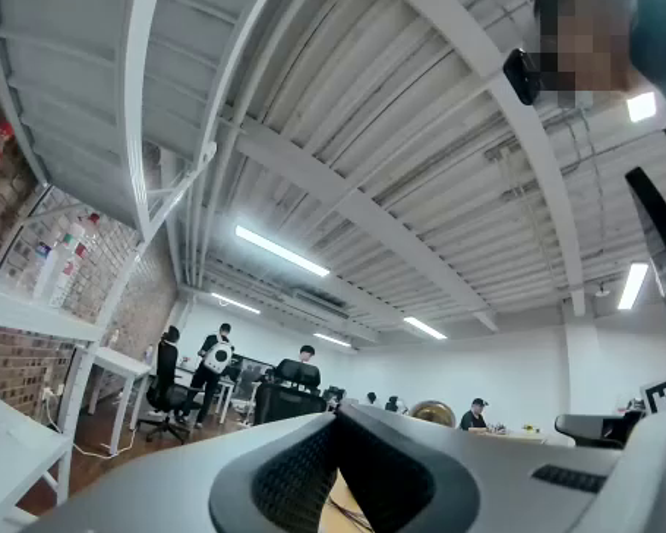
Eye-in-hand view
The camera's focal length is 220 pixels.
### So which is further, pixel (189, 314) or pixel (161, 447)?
Pixel (189, 314).

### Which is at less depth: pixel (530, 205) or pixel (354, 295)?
Pixel (530, 205).

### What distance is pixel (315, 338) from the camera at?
Approximately 4.96 metres.

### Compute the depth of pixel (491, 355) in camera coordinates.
Approximately 3.33 metres.

